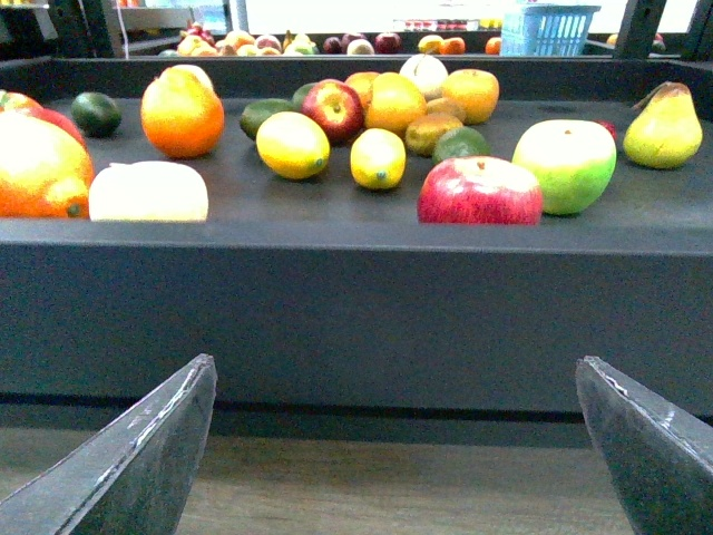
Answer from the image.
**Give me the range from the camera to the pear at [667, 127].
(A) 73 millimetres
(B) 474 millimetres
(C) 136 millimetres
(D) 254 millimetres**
B

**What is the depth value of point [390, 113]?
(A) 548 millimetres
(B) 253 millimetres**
A

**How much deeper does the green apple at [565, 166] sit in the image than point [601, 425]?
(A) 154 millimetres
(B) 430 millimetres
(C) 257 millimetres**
C

